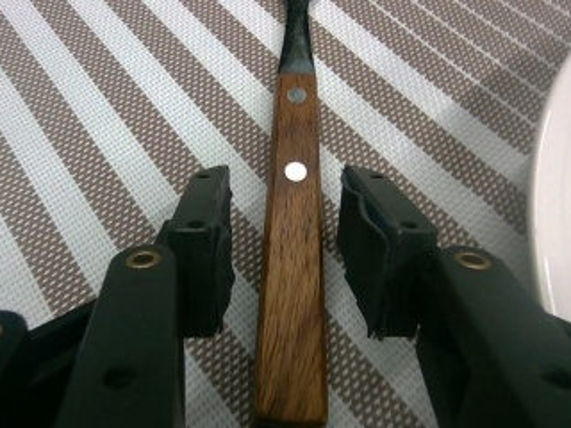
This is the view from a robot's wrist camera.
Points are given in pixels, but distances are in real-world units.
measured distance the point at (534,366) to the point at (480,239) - 2.7 in
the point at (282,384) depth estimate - 3.0 in
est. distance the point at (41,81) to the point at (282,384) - 5.0 in
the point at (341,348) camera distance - 3.8 in
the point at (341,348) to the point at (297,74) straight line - 3.4 in
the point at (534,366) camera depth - 2.0 in
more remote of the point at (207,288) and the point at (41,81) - the point at (41,81)
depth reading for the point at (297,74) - 5.0 in
